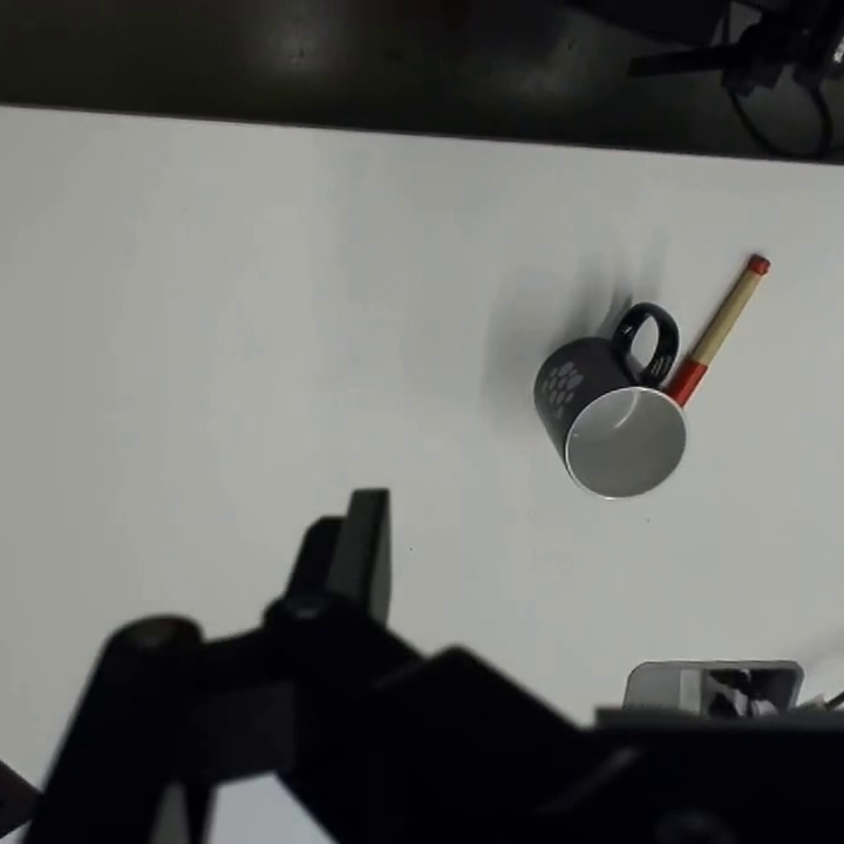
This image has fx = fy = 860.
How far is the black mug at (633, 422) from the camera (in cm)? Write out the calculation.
Physical span ~ 11.7 cm
Edge pixels: (590, 337), (663, 480)
Span in the image = sqrt((663 - 590)**2 + (480 - 337)**2) = 161 px
Distance = focal length * physical span / span in the image = 860 * 11.7 / 161 = 62.5 cm
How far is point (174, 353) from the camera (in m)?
0.610
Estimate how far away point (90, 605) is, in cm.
67.9
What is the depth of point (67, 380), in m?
0.610
